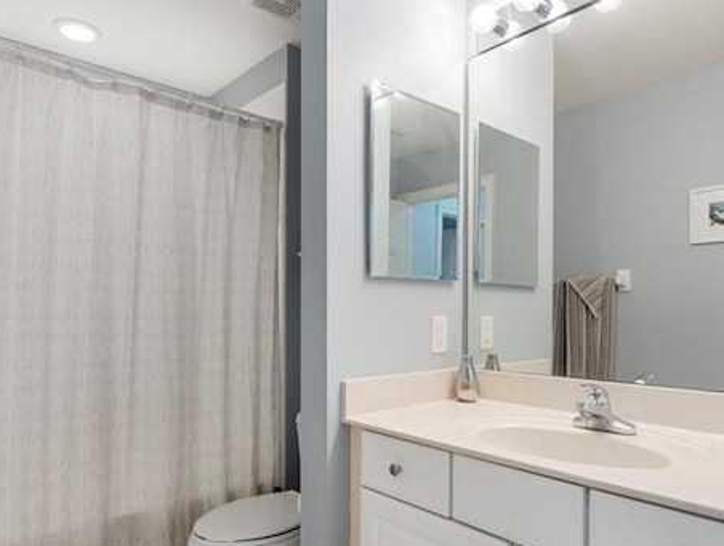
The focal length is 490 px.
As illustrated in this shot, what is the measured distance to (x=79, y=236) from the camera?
1.82 m

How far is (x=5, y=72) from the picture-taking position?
1706mm

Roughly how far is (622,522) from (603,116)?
115 cm

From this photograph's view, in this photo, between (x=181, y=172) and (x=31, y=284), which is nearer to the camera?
(x=31, y=284)

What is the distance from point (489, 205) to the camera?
69.6 inches

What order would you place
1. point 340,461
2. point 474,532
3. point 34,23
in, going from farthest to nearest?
point 34,23 > point 340,461 > point 474,532

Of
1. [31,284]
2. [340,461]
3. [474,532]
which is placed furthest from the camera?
[31,284]

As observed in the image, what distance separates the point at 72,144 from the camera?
1843 mm

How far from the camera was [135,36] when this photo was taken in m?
2.21

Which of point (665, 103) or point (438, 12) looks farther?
point (438, 12)

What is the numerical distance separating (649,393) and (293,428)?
1.53m

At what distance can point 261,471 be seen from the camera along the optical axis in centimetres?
223

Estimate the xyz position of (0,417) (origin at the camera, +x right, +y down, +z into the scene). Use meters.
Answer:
(-1.24, 0.50, 1.59)

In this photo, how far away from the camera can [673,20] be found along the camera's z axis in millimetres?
1400

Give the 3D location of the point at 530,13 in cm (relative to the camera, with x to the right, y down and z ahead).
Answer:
(54, -82, 167)

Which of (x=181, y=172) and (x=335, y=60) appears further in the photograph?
(x=181, y=172)

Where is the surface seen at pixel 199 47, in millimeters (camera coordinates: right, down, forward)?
(-763, -1044, 2337)

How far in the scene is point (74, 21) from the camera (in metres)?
2.08

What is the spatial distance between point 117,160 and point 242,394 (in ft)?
3.68

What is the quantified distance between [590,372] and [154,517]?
1.74 metres

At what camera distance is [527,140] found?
170cm

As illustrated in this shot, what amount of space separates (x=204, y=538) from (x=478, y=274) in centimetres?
132

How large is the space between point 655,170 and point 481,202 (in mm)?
541
